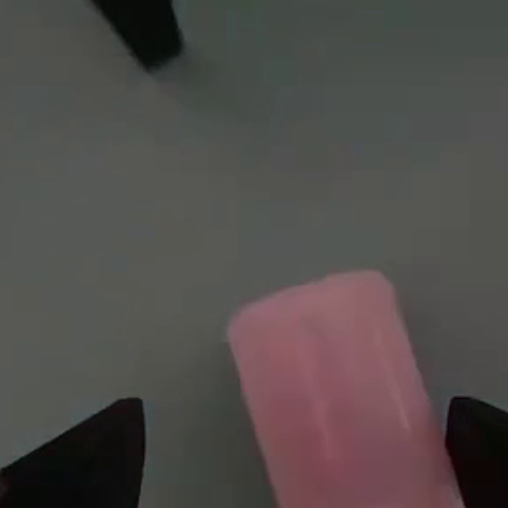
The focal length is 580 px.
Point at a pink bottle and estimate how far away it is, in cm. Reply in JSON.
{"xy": [352, 448], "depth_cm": 9.1}
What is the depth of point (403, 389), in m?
0.093
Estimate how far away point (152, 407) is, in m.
0.132
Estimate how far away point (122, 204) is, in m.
0.137
